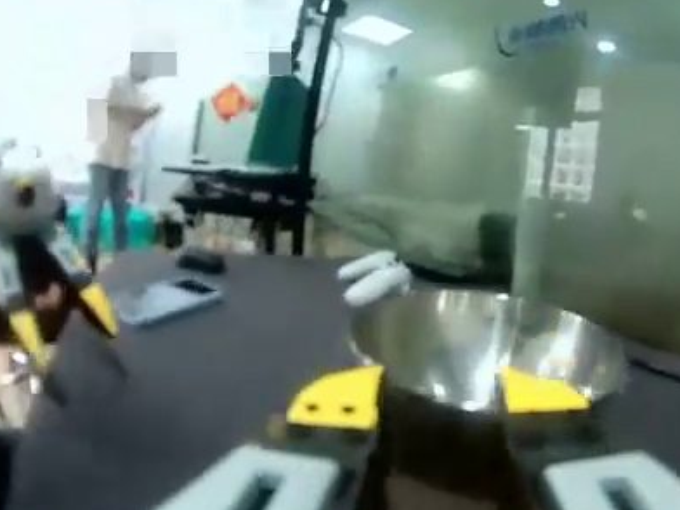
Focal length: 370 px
Prompt: Give me the direct distance from the phone located at 174,299 to the point at 158,158. Answer in centimetres. No need to be exact. Leave out the unit.
Response: 360

Prompt: Give me the depth of the point at 580,170. Answer in centimetres. No need to be exact. Leave out the unit.
Response: 48

Prompt: At what distance from the camera does the point at 183,446 appear (centimetres)? No need to be exact. Leave out the unit.
Response: 22

Prompt: Tell me the distance from the viewpoint to the point at 243,273. Answer in centimetres. No need to be exact. Leave out the unit.
Response: 64

Prompt: What depth does the camera see the phone located at 174,299 at (centimetres)? No need to be exact. Leave out the unit.
Response: 46

Prompt: From this vantage point, how far off is the point at 158,158 (centimetres)? No need to be exact. Leave out the unit.
Response: 345

Prompt: which is deeper the bowl located at 486,347 or the point at 653,228
Response: point at 653,228

